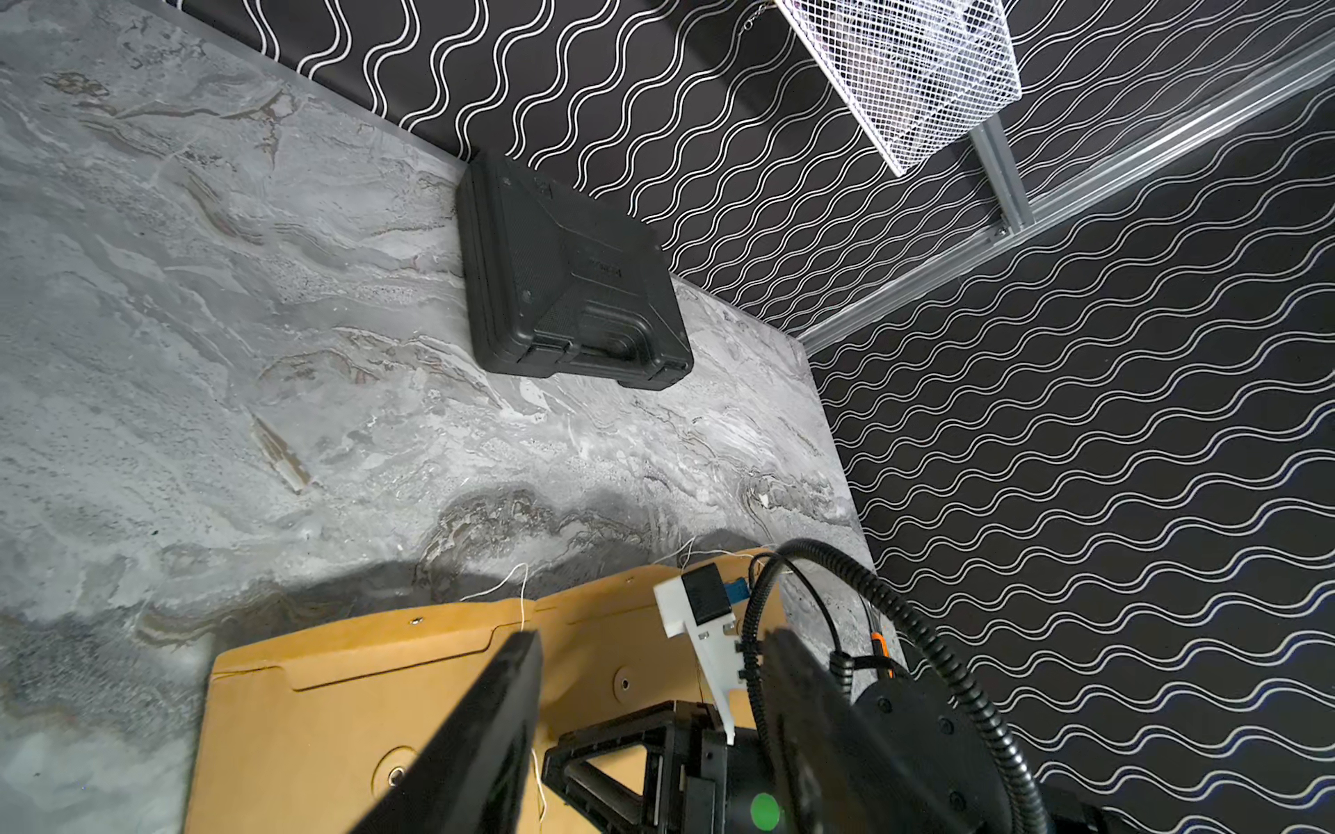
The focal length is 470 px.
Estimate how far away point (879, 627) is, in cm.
71.0
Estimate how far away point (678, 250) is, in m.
0.692
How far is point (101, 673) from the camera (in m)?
0.203
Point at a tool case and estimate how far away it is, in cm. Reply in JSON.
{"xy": [572, 299], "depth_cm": 41.0}
